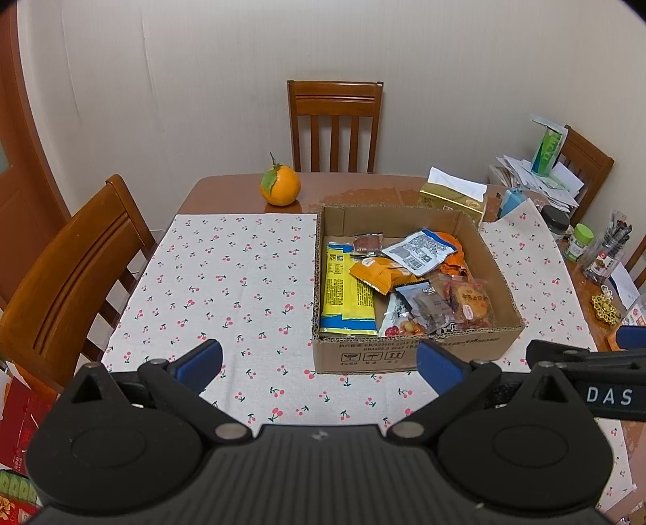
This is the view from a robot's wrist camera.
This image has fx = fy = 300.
how far away is the surface at [88, 259] from the camera in this shot
1. 41.3 centimetres
2. 21.5 centimetres
1.
how far away is the surface at [445, 232] from the camera in this shot
1. 92.0 centimetres
2. 14.4 centimetres
3. 49.5 centimetres
4. 26.7 centimetres
3.
how far away is the surface at [243, 168] from the camera in this shot
1. 136.6 centimetres
2. 70.5 centimetres
1.
how far away is the surface at [374, 310] from the camera in this shot
1. 37.0 centimetres
2. 17.0 centimetres
1.
how far away is the surface at [548, 244] from the camera in this shot
1. 45.8 centimetres
2. 31.2 centimetres
1.
how far away is the surface at [311, 147] from the camera in this shot
1. 67.6 centimetres
2. 120.7 centimetres
3. 385.3 centimetres
4. 215.7 centimetres
2.
